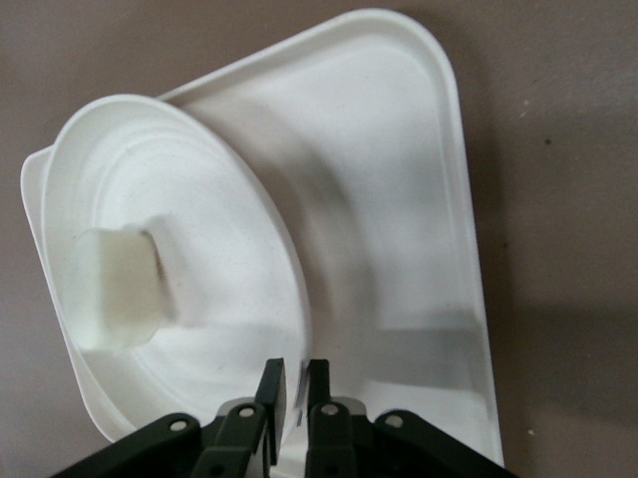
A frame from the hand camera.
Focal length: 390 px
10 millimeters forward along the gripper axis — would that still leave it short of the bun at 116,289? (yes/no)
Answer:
yes
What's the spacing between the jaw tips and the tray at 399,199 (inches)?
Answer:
3 inches
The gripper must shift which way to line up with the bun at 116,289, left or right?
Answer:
left
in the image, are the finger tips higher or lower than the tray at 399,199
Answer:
lower
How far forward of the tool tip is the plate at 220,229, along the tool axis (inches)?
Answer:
1 inch
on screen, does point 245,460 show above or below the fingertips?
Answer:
below
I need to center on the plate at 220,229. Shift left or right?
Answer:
left
